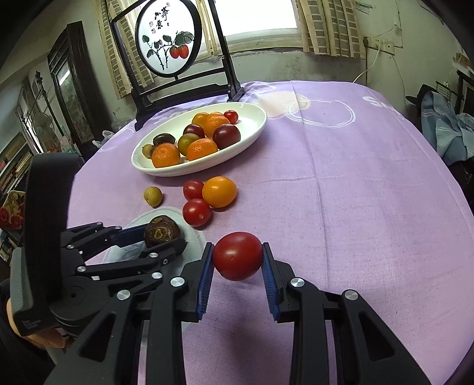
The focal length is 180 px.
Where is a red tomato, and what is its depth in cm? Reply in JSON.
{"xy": [237, 255], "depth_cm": 10.2}
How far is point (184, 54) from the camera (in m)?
0.36
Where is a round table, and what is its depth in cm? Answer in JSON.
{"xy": [355, 192], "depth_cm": 17.5}
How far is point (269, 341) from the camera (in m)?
0.10
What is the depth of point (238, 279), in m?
0.11
